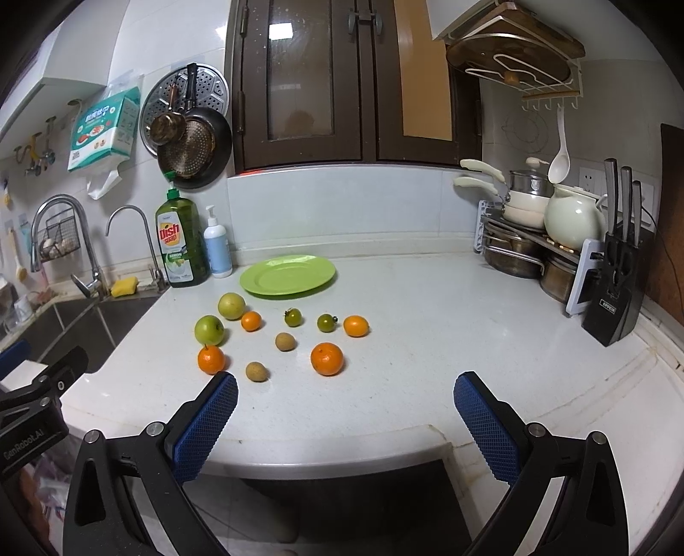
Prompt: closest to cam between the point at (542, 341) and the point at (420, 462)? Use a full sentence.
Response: Of the point at (420, 462) and the point at (542, 341), the one nearer the lens is the point at (420, 462).

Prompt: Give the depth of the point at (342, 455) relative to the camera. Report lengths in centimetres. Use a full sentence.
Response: In this image, the depth of the point at (342, 455) is roughly 22.4 cm.

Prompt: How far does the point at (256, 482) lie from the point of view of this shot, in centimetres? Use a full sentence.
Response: From the lens, the point at (256, 482) is about 20.9 cm away.

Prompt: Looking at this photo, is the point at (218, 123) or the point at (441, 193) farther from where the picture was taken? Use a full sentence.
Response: Out of the point at (218, 123) and the point at (441, 193), the one further from the camera is the point at (441, 193).

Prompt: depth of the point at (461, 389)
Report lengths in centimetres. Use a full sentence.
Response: The point at (461, 389) appears at a camera distance of 10.3 cm.

